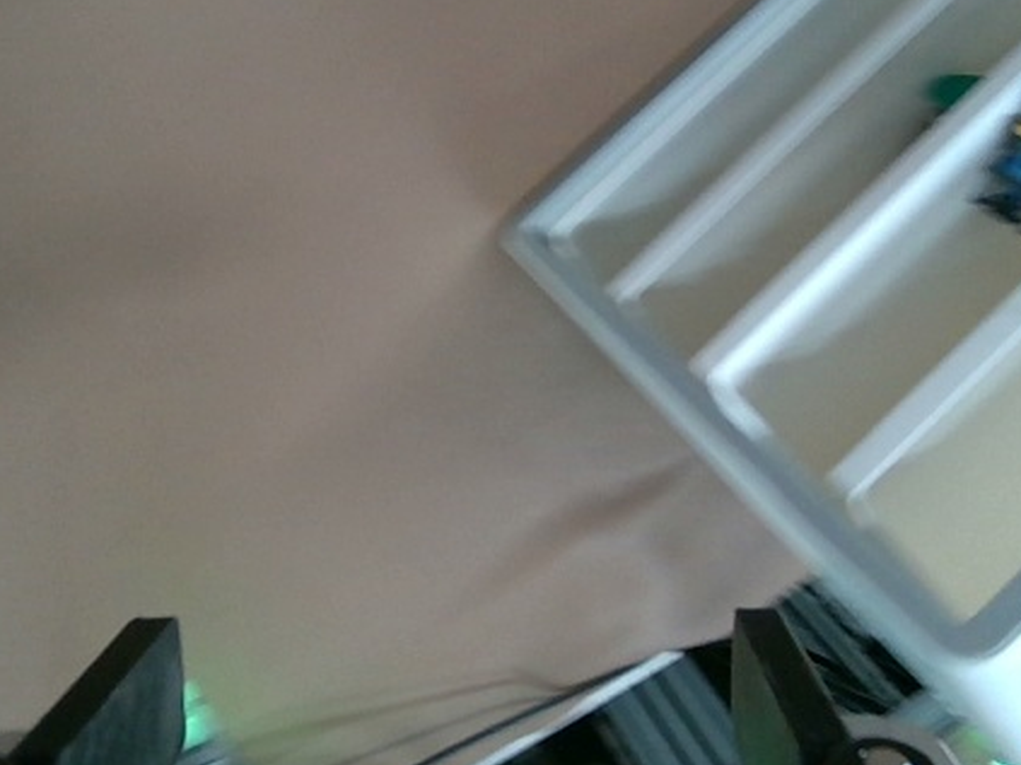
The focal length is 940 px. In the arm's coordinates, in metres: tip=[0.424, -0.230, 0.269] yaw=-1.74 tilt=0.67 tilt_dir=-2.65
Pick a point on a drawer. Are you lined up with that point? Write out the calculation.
Drawer: at (901, 331)
Going straight down, the gripper lands at: (188, 91)
Gap right in the picture ≈ 0.223 m
Gap up in the picture ≈ -0.080 m
Picture right, in the arm's axes = (cos(yaw), sin(yaw)) = (cos(-1.74), sin(-1.74)) = (-0.168, -0.986)
Picture up, in the arm's axes = (-sin(yaw), cos(yaw)) = (0.986, -0.168)
Move = gap right × picture right + gap up × picture up = 0.223 × (-0.168, -0.986) + (-0.080) × (0.986, -0.168) = (-0.116, -0.206) m
Target = tip + move = (0.424, -0.230) + (-0.116, -0.206) = (0.308, -0.436) m
Length of the move = √((-0.116)² + (-0.206)²) = 0.236 m
Lined up (within 0.02 m)? 0.236 ≥ 0.02, so no
